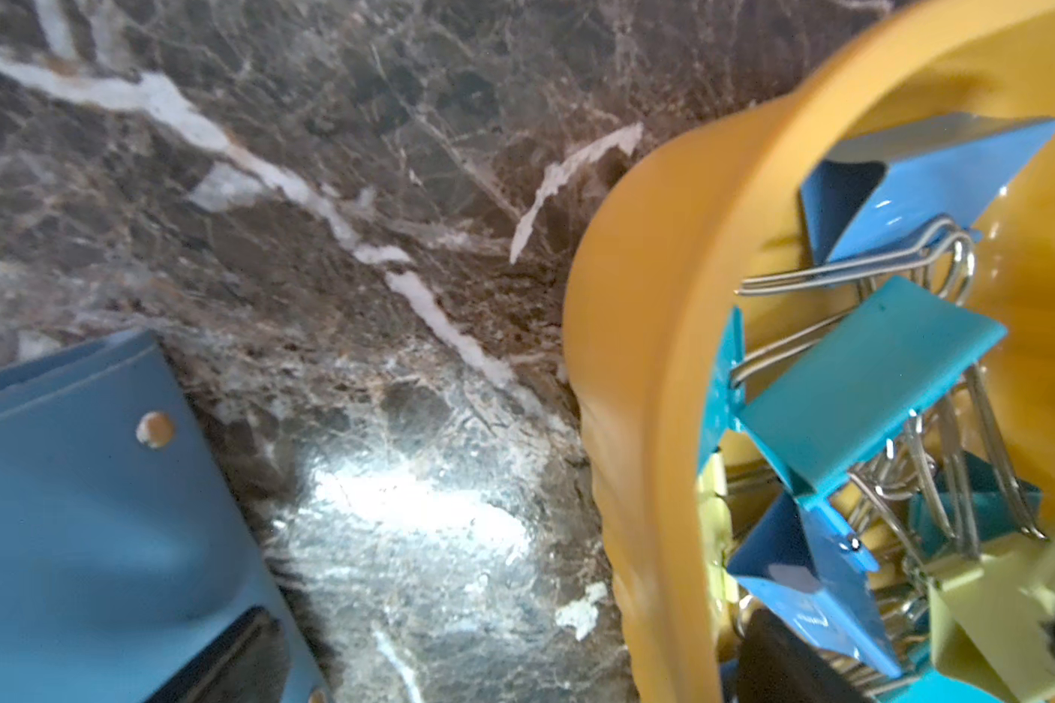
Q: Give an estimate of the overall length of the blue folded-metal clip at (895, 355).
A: 2.1 inches
